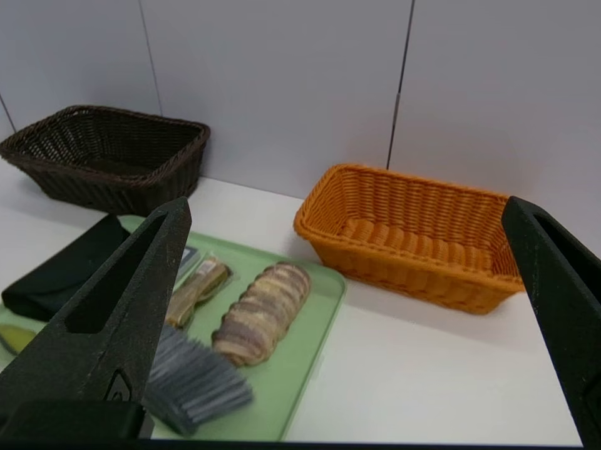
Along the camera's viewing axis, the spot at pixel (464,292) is 46 centimeters out.
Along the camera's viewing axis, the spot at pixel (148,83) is 69 centimeters out.
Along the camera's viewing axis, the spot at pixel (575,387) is 9 centimeters out.
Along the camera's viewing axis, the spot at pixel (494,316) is 49 centimeters out.
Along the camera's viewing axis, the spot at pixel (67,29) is 68 centimeters out.
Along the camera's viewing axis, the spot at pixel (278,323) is 44 centimeters out.
